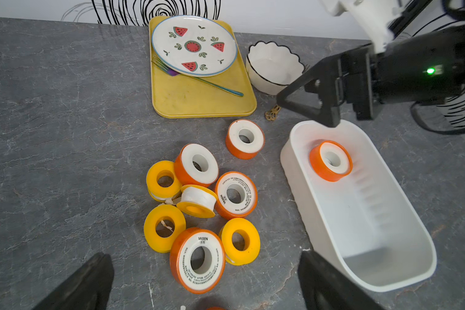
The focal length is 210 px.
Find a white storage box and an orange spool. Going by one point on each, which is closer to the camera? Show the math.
White storage box: at (367, 231), depth ≈ 35.6 cm
Orange spool: at (330, 159), depth ≈ 40.8 cm
Comparison: 35.6 < 40.8
Closer to the camera: white storage box
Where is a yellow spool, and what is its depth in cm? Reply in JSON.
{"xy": [164, 212], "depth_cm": 29.7}
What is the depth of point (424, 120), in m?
0.53
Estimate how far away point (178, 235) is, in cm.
28.6
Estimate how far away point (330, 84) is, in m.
0.21
